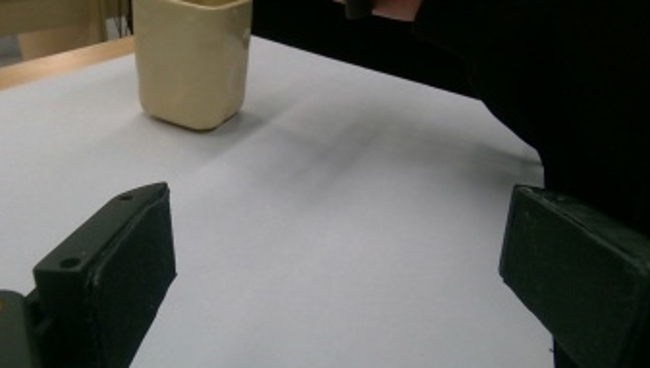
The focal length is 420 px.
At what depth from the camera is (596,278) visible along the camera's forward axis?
75mm

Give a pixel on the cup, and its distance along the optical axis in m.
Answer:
[193, 52], 0.340 m

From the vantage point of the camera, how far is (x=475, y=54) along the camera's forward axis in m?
0.367

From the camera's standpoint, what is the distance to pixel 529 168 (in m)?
0.444

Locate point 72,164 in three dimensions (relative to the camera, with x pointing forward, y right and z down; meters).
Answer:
(0.309, -0.195, -0.015)

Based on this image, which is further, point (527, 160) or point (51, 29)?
point (51, 29)

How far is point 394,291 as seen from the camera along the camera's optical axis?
0.877ft

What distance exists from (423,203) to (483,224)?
5.0 cm

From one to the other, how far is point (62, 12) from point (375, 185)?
167.7cm

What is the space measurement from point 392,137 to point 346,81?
0.478ft

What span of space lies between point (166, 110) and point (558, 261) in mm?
355

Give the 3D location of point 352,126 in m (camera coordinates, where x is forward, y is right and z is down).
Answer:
(0.453, 0.028, -0.061)

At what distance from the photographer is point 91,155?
32.5 centimetres

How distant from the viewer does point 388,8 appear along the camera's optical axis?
1.279 feet

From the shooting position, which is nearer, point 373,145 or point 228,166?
point 228,166

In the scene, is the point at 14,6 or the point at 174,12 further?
the point at 14,6

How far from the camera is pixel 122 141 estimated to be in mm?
349

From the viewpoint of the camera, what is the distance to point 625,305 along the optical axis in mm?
70
